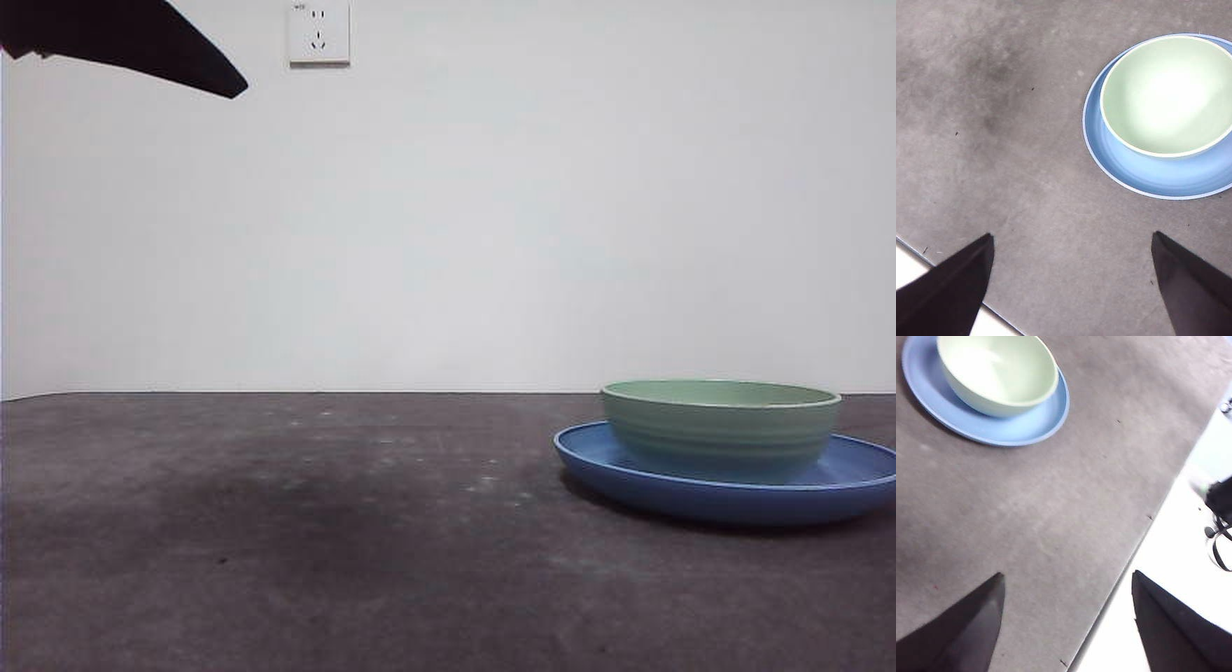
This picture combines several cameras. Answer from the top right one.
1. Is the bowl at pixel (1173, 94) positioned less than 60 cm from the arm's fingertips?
yes
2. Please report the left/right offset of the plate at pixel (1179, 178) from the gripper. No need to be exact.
My estimate is 11 cm to the right.
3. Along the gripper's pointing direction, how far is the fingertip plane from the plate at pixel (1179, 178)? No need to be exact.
It's 20 cm.
